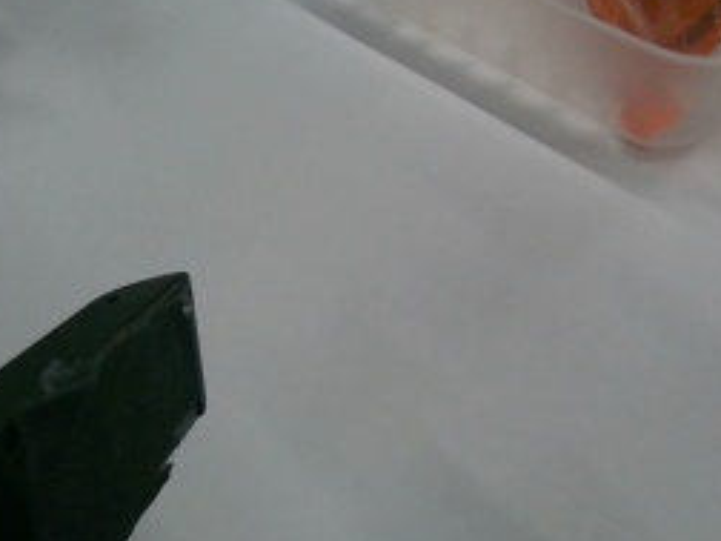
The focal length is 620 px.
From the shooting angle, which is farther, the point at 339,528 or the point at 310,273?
the point at 310,273

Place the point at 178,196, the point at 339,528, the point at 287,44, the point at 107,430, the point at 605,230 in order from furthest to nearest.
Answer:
1. the point at 287,44
2. the point at 178,196
3. the point at 605,230
4. the point at 339,528
5. the point at 107,430

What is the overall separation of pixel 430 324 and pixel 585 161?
98 mm

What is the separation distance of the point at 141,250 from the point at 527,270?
140 mm

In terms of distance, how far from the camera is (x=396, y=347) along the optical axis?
7.95 inches

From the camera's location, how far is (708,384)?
0.588 ft

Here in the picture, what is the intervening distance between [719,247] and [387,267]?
0.395 ft

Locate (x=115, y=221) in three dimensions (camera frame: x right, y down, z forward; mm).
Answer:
(-91, -19, 249)

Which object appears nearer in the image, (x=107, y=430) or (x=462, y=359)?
(x=107, y=430)

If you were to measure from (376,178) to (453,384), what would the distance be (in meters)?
0.09

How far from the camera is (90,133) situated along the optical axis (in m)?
0.28

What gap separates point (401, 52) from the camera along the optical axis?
0.29 metres

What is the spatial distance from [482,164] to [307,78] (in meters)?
0.10

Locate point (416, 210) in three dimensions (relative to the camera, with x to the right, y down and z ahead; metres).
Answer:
(0.022, -0.023, 0.236)

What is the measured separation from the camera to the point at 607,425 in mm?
176

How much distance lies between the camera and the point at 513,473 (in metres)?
0.17

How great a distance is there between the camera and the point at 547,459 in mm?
173

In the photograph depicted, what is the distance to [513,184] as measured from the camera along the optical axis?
23.8cm

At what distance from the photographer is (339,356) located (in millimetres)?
203

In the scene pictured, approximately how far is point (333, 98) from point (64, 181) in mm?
114

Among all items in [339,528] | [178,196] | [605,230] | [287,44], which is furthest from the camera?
[287,44]

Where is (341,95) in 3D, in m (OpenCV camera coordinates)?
(-0.007, -0.078, 0.280)

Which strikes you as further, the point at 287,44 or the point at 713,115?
the point at 287,44
